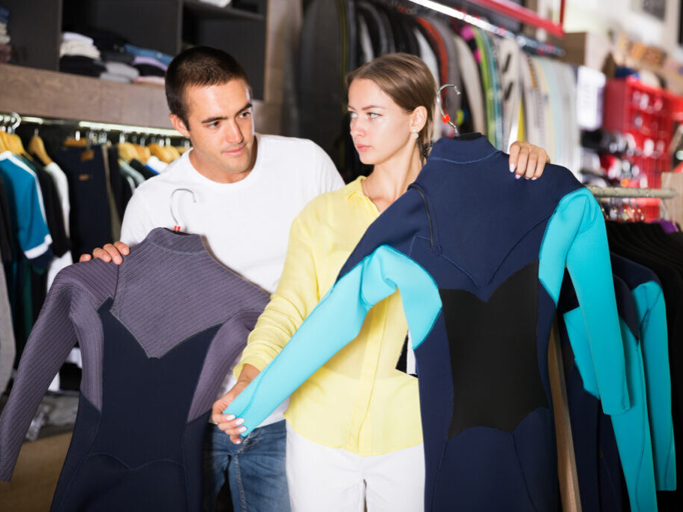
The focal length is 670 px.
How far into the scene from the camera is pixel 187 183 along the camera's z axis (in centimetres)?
178

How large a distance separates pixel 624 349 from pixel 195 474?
1.06 meters

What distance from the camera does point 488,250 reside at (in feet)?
4.29

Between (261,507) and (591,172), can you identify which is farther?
(591,172)

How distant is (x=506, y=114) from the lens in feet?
12.0

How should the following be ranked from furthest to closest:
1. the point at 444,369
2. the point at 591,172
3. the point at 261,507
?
the point at 591,172, the point at 261,507, the point at 444,369

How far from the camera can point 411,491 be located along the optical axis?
4.52 ft

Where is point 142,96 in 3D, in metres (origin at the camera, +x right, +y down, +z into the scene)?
(-0.78, -0.63, 2.62)

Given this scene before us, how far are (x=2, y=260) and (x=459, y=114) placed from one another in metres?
2.15

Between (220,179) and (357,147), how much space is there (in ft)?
1.45

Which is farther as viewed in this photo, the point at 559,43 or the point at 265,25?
the point at 559,43

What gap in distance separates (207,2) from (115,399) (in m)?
1.92

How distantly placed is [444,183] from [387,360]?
0.39 m

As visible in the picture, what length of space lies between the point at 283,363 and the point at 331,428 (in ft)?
0.68

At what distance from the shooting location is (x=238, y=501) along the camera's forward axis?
173 cm

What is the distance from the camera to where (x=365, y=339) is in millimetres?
1411

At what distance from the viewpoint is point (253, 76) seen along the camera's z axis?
308 centimetres

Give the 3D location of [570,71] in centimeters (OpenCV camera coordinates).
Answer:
(152, -123, 443)

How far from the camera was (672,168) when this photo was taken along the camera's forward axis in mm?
6640

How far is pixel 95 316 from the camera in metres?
1.58

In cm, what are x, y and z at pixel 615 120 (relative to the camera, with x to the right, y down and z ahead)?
(229, -113, 554)

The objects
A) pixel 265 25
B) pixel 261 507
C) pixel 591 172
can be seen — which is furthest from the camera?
pixel 591 172
